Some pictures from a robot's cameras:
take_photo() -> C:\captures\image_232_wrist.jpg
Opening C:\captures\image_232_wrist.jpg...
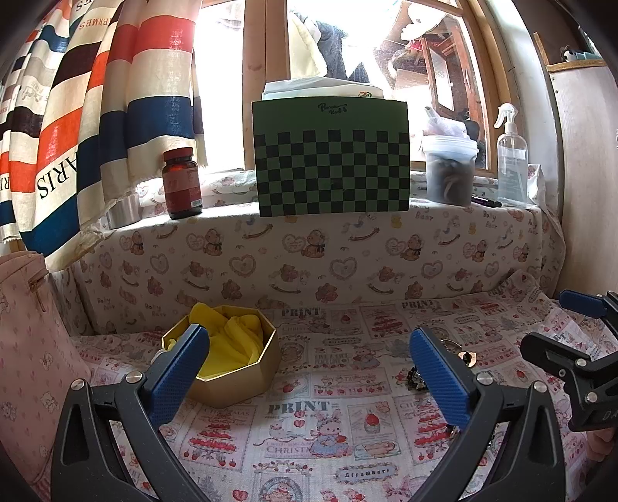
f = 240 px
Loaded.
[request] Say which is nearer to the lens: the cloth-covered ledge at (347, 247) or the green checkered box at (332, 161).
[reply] the green checkered box
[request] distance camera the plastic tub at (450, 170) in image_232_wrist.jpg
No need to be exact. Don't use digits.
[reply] eleven inches
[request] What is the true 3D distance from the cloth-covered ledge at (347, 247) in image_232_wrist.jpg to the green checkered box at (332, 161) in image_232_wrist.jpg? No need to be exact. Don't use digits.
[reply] four inches
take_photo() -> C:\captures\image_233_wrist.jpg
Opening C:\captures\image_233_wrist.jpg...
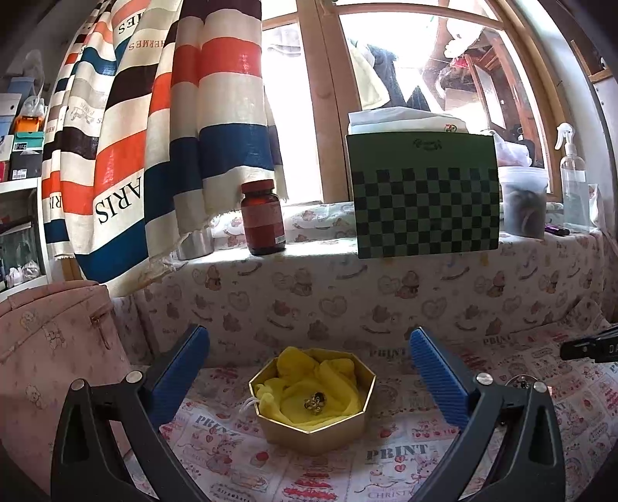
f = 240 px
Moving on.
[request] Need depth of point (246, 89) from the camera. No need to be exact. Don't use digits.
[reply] ten inches
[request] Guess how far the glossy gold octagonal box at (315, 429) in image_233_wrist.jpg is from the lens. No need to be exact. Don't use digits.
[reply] six inches
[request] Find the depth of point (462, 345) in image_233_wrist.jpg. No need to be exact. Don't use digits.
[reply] ten inches
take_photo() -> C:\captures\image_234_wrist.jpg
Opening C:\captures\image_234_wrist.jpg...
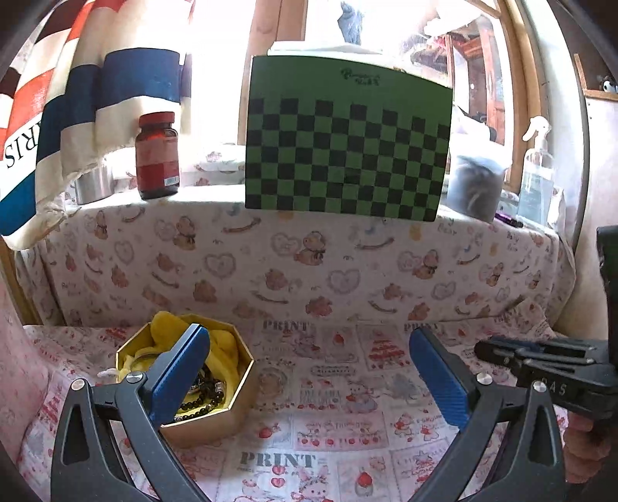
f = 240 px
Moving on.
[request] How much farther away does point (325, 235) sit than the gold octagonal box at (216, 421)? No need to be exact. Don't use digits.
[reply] four inches
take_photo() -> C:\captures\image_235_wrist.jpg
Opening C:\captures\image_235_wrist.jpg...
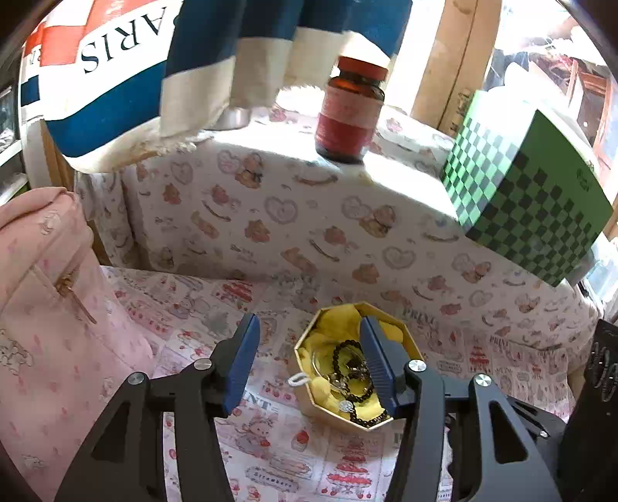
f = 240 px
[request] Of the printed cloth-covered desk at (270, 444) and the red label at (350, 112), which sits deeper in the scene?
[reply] the red label
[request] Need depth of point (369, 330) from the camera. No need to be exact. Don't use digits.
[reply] four inches
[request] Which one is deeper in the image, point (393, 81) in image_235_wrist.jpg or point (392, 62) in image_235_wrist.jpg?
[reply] point (393, 81) in image_235_wrist.jpg
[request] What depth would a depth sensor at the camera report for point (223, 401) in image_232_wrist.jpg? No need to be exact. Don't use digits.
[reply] seven inches
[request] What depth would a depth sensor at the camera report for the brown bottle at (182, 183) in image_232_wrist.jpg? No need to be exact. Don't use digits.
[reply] eleven inches
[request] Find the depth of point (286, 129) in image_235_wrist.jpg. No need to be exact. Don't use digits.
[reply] ten inches
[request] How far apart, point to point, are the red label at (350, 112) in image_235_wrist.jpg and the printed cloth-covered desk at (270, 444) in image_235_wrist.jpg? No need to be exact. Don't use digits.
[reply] eleven inches
